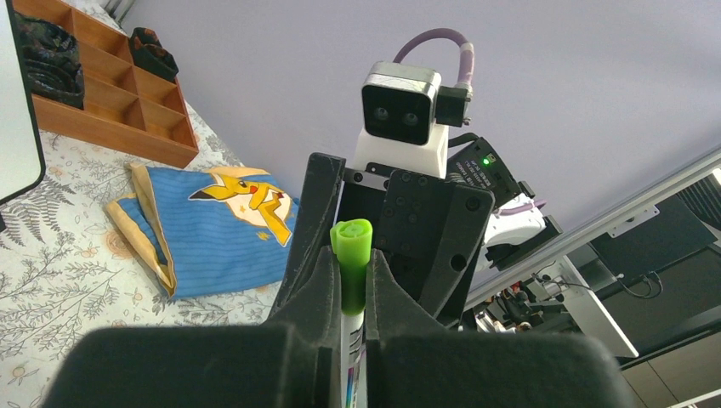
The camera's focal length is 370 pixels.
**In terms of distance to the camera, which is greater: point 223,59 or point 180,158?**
point 223,59

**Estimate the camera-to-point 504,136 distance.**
30.0 inches

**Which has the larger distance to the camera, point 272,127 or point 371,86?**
point 272,127

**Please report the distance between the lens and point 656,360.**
160.1 inches

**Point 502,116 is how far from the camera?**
29.6 inches

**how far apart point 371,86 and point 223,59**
28.9 inches

